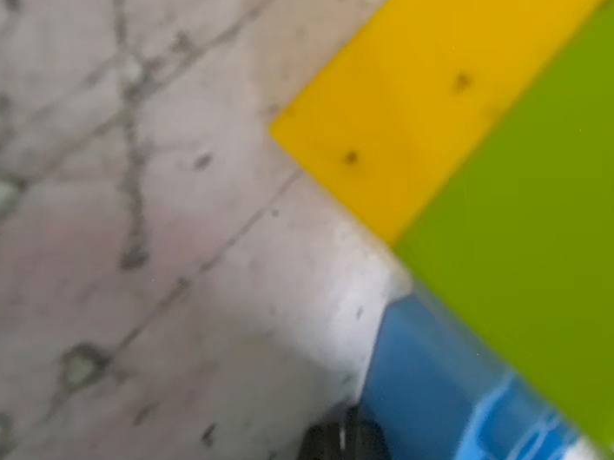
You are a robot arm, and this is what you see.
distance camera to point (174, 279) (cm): 6.3
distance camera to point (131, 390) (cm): 6.8
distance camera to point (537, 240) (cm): 4.2
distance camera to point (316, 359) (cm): 8.8
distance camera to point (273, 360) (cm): 8.2
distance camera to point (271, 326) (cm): 7.7
